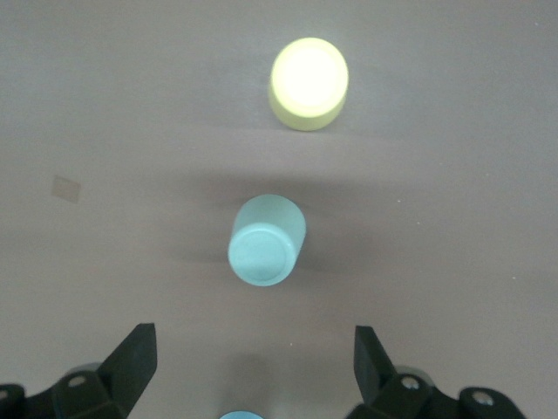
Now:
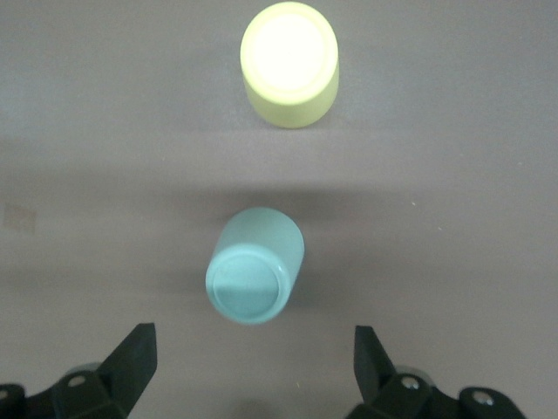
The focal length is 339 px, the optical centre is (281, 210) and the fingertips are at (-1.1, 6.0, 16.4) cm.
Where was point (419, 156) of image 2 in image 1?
[407, 162]
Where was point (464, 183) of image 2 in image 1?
[441, 187]
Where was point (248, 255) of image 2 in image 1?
[264, 232]
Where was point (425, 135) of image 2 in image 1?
[412, 145]
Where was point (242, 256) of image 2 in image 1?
[260, 232]
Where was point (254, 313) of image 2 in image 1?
[263, 279]
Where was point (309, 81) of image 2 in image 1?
[324, 101]
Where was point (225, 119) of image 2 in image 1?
[248, 118]
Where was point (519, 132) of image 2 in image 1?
[489, 148]
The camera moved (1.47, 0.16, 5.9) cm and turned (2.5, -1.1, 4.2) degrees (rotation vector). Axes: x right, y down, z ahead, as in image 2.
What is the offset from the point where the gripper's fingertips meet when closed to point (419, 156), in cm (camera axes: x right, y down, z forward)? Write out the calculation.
In image 1: (407, 162)
Lens distortion: small
Without the rotation = (407, 162) rotated by (-2.5, 1.1, -4.2) degrees = (410, 167)
Shift in y = 167 - 156 = 11 px
Pixels from centre = 167 - 210 = -43 px
Depth = (focal length * move down - pixels from centre * move ahead) / shift = (339 * 0.16 - (-43) * 5.9) / 11 = (54.24 - (-253.7)) / 11 = 307.94 / 11 = 28.0 cm
Right of the camera = (x - centre x) * depth / focal length = (419 - 281) * 28.0 / 339 = 11.4 cm
Down from the camera = (y - centre y) * depth / focal length = (156 - 210) * 28.0 / 339 = -4.5 cm
Offset = (right, down, depth) - fingertips = (11.4, -4.5, 28.0) - (-1.1, 6.0, 16.4) = (12.5, -10.5, 11.6) cm
Would closing now pinch that exact spot? no
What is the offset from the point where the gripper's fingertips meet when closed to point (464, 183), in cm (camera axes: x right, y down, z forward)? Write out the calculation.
In image 1: (441, 187)
Lens distortion: small
Without the rotation = (441, 187) rotated by (-2.5, 1.1, -4.2) degrees = (447, 190)
Shift in x = 447 - 464 = -17 px
Pixels from centre = 447 - 281 = 166 px
Depth = (focal length * move right - pixels from centre * move ahead) / shift = (339 * 1.47 - 166 * 5.9) / (-17) = (498.33 - 979.4) / (-17) = -481.07 / (-17) = 28.3 cm
Right of the camera = (x - centre x) * depth / focal length = (464 - 281) * 28.3 / 339 = 15.3 cm
Down from the camera = (y - centre y) * depth / focal length = (183 - 210) * 28.3 / 339 = -2.3 cm
Offset = (right, down, depth) - fingertips = (15.3, -2.3, 28.3) - (-1.1, 6.0, 16.4) = (16.4, -8.3, 11.9) cm
Would closing now pinch that exact spot? no
